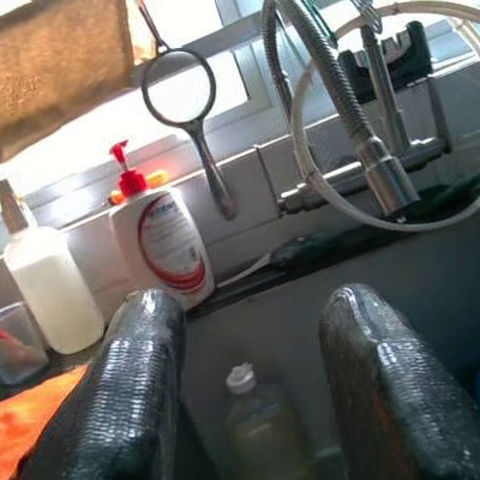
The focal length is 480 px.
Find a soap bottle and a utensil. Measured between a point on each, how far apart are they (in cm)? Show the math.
Soap bottle: pixel (40, 263), depth ≈ 51.4 cm
Utensil: pixel (184, 111), depth ≈ 53.5 cm
Difference in the image plane ≈ 22.9 cm
Depth difference = 53.5 − 51.4 = 2.1 cm
Distance = √(difference in the image plane² + depth difference²) = √(22.9² + 2.1²) = 23.0 cm
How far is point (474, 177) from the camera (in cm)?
48.0
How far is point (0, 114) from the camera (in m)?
0.524
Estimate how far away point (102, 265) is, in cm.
57.4
